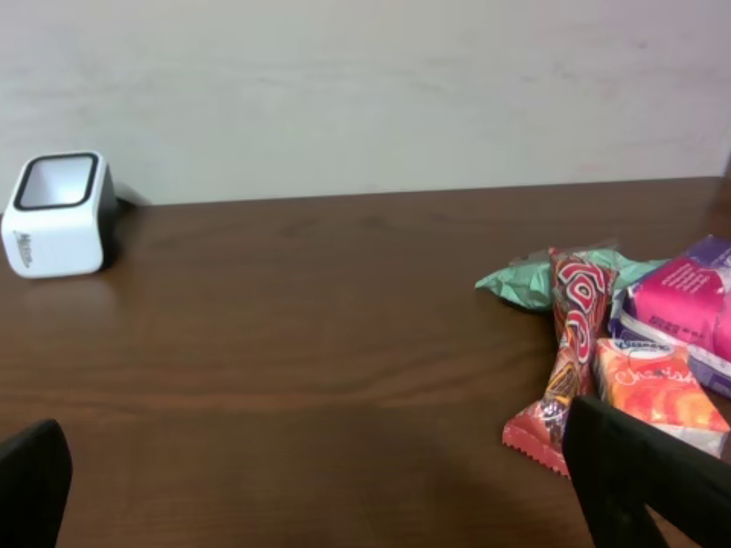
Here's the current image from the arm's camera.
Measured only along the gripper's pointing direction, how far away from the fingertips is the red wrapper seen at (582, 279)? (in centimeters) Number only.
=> 23.8
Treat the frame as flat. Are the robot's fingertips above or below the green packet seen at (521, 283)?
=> below
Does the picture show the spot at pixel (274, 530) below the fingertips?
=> yes
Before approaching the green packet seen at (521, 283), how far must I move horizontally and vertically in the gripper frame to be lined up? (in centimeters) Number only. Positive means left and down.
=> (-17.1, 9.8)
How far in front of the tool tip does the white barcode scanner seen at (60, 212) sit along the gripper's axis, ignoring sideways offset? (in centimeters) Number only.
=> 34.3
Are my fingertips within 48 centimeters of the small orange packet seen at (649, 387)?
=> yes
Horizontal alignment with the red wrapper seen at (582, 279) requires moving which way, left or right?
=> right
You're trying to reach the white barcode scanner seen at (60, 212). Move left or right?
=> left
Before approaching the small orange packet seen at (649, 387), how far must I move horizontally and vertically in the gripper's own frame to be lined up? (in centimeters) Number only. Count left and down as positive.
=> (-20.3, 11.0)
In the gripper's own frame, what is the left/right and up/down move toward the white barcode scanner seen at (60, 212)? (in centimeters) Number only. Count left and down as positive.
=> (21.5, 6.1)
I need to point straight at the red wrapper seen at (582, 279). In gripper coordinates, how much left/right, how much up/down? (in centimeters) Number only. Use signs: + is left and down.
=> (-19.3, 7.5)
